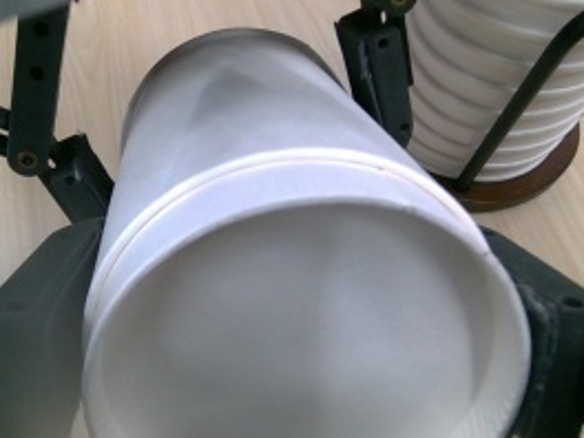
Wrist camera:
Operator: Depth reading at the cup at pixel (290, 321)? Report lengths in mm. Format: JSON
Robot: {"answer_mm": 73}
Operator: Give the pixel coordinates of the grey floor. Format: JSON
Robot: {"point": null}
